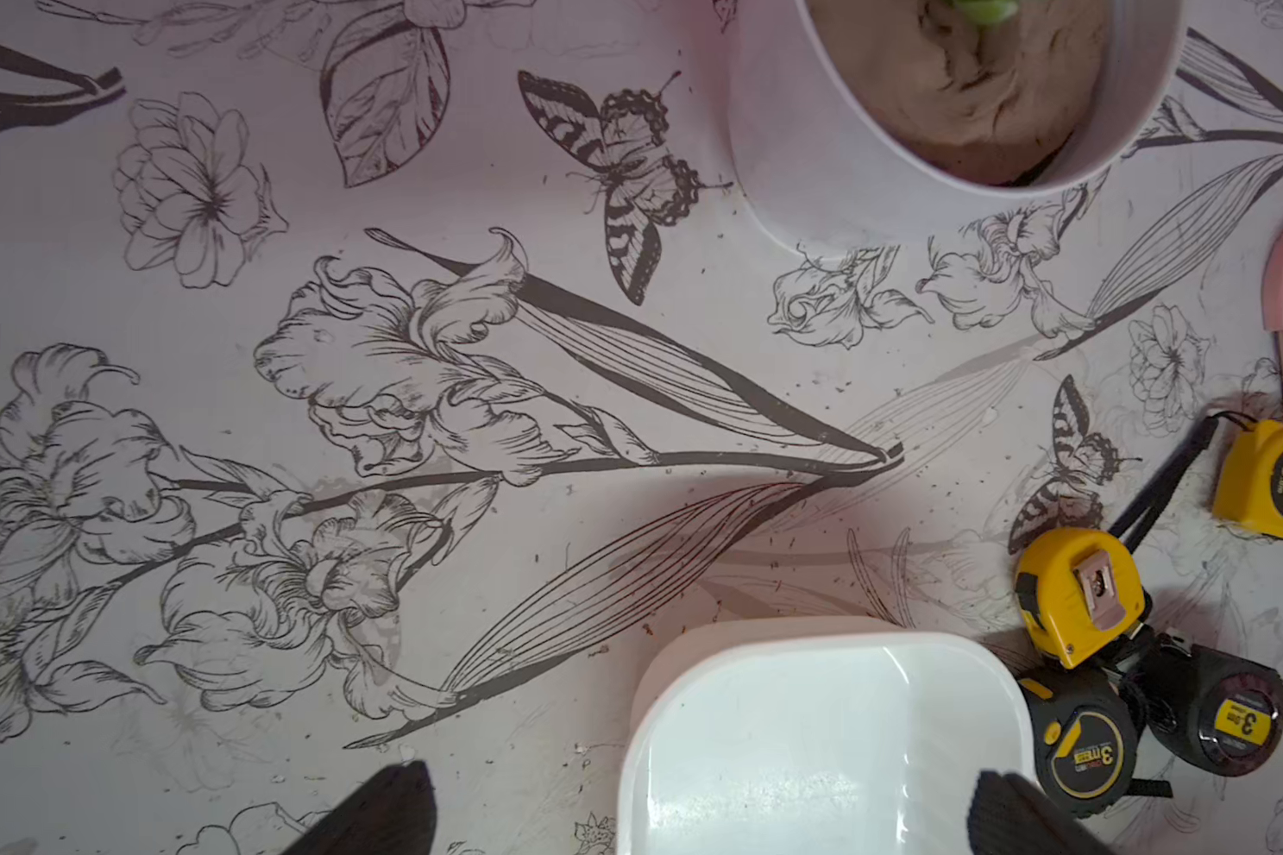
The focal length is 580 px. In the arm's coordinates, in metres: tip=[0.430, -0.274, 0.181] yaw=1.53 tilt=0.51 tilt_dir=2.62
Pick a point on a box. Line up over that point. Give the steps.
Box: at (808, 819)
Spot straight below the gripper: (615, 587)
Gap right in the image ≈ 0.093 m
Gap up in the image ≈ -0.110 m
Image right, in the arm's axes = (cos(yaw), sin(yaw)) = (cos(1.53), sin(1.53)) = (0.041, 0.999)
Image up, in the arm's axes = (-sin(yaw), cos(yaw)) = (-0.999, 0.041)
Move = gap right × image right + gap up × image up = 0.093 × (0.041, 0.999) + (-0.110) × (-0.999, 0.041) = (0.114, 0.088) m
Goal = tip + move = (0.430, -0.274) + (0.114, 0.088) = (0.544, -0.186) m
Distance to move = √(0.114² + 0.088²) = 0.144 m
Lined up to begin with (within 0.02 m)? 0.144 ≥ 0.02, so no
